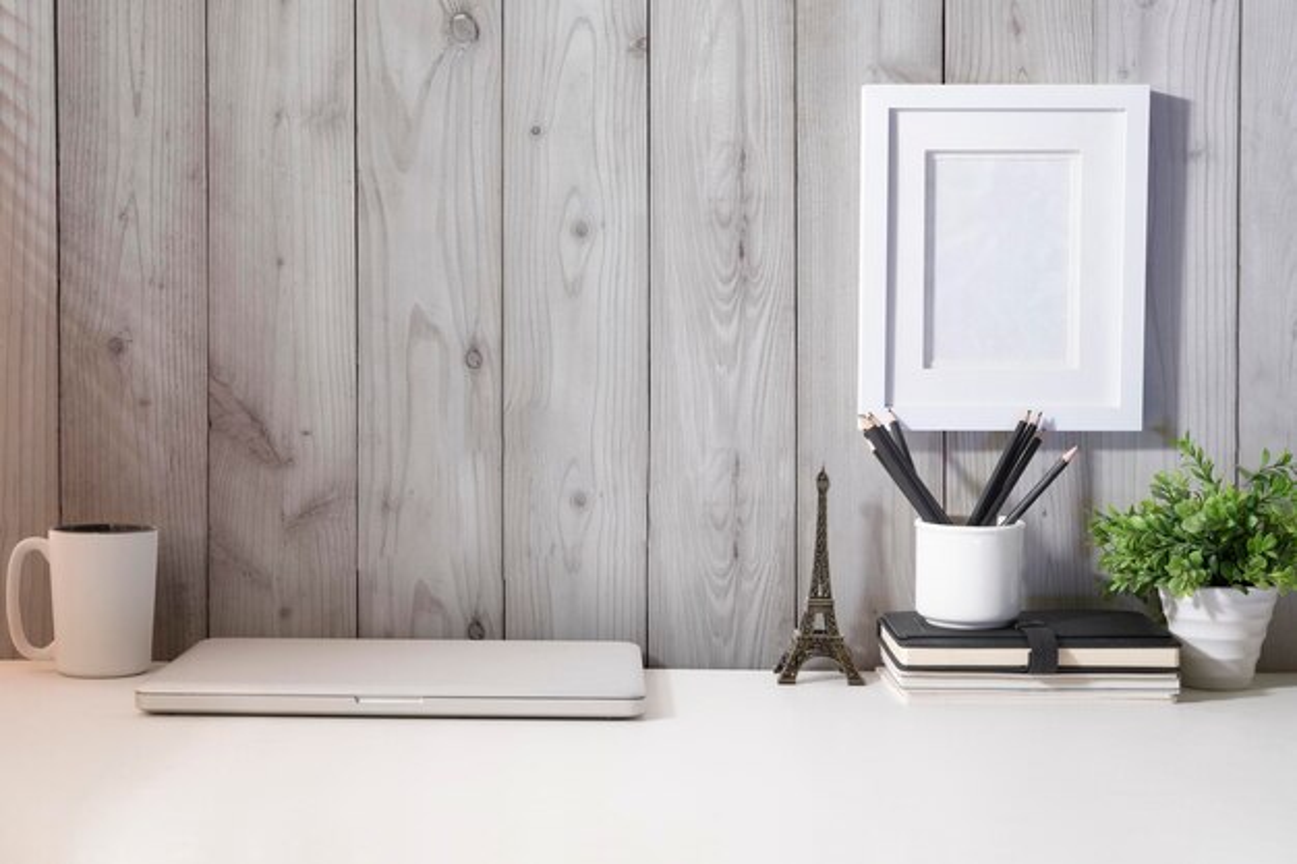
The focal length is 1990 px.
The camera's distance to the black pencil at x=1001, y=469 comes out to 1.32 m.
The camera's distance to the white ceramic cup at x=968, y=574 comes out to 1.30 m.
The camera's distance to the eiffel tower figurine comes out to 1.34 m.
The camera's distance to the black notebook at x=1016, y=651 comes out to 1.28 m.
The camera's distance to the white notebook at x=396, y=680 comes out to 1.26 m.
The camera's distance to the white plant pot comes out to 1.31 m.
